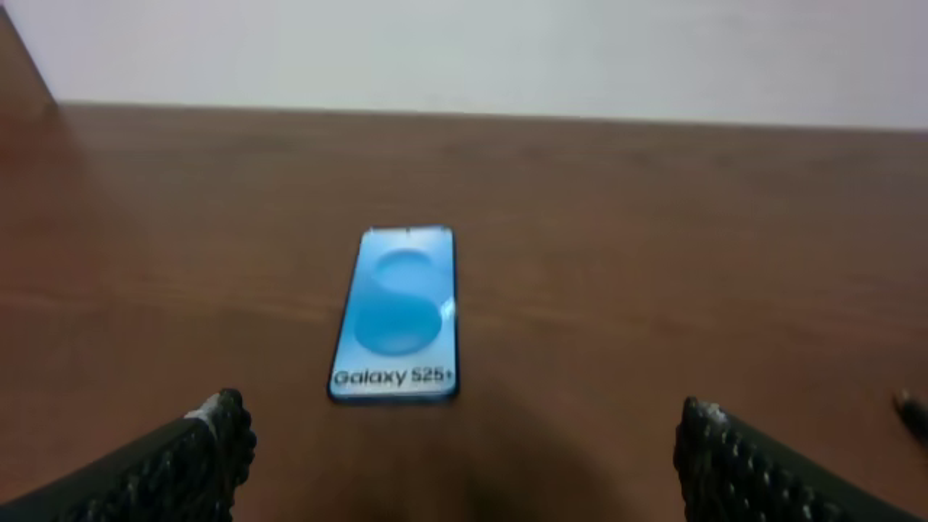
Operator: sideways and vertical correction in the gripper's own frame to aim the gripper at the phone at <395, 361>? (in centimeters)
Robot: left 4.3 centimeters / down 10.3 centimeters
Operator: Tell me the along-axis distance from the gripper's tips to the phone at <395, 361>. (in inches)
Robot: 6.0 inches
